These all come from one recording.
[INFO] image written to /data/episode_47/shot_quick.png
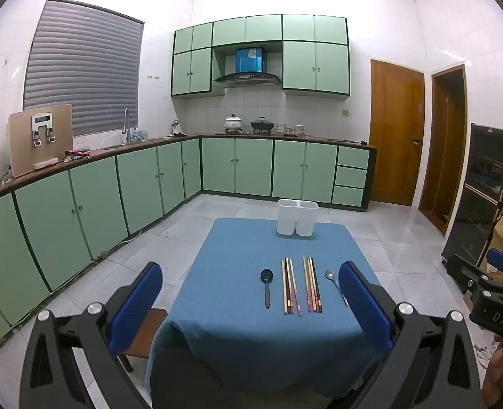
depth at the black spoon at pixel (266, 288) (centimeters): 54
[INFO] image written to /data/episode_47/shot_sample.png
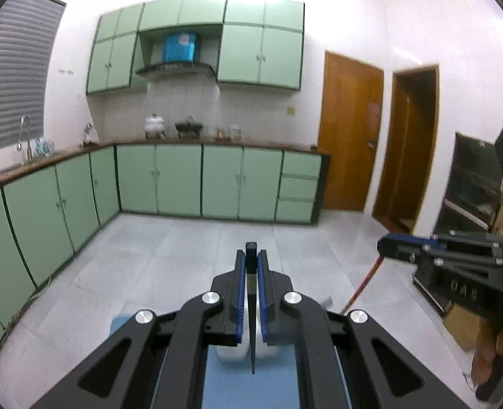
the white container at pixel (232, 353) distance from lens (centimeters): 36
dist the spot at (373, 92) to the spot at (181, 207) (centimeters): 273
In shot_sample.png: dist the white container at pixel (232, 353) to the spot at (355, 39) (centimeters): 318
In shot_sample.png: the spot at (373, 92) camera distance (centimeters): 217
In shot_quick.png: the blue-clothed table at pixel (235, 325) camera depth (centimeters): 43
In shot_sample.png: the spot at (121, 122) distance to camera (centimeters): 216
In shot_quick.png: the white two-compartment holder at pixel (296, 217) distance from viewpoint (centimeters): 79
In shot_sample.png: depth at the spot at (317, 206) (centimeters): 211
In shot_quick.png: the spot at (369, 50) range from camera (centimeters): 203
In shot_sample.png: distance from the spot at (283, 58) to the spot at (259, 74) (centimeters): 29
